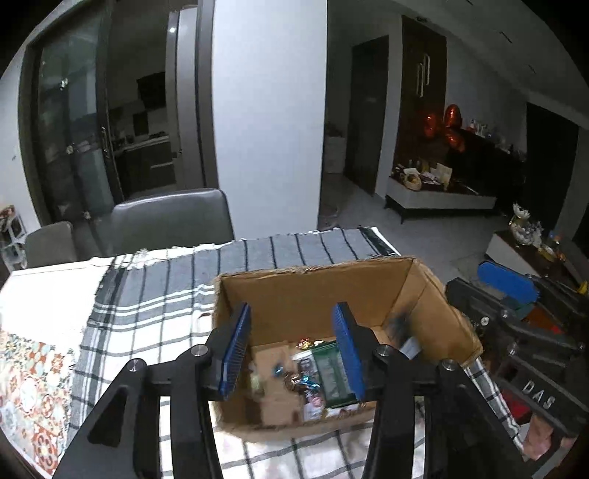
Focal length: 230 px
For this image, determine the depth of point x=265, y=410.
Approximately 231 millimeters.
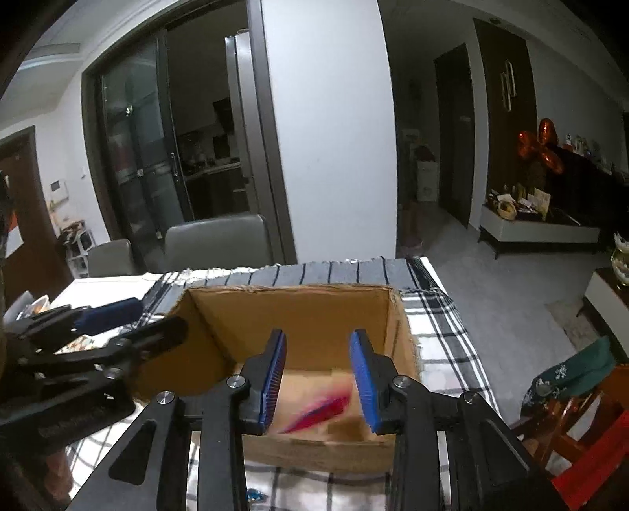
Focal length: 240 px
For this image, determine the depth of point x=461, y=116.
Approximately 1922 millimeters.
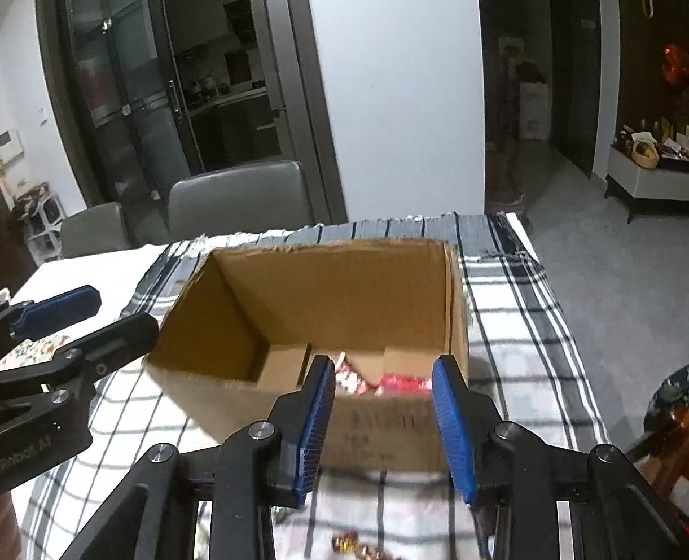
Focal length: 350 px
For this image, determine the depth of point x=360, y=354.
Approximately 380 millimeters.
